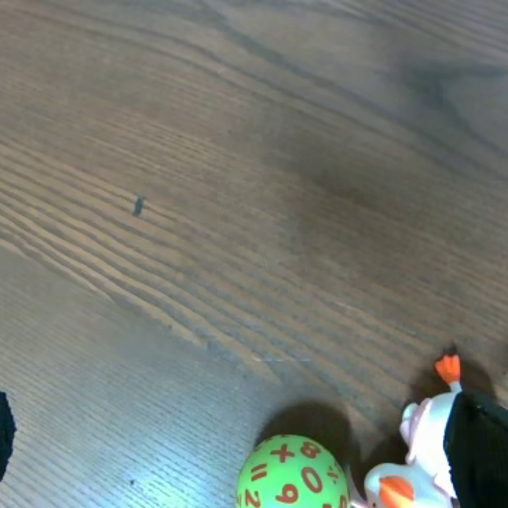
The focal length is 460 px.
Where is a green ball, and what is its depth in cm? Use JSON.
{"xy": [291, 474], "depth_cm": 25.2}
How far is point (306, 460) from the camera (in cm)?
25.7
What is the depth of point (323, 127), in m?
0.351
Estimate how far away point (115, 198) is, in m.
0.361
